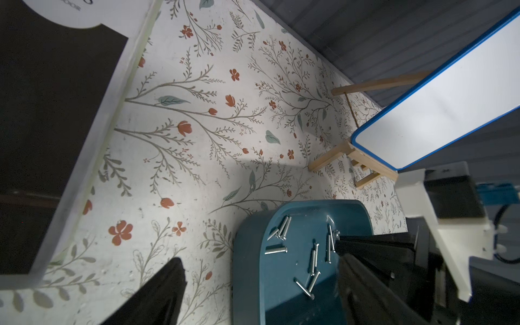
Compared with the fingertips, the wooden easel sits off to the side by 16 centimeters to the right.
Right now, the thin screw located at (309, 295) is 22 centimeters from the gripper tips.
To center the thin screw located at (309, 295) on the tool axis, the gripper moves 7 centimeters to the right and 18 centimeters down.
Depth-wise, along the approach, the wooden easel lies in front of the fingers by 18 centimeters.
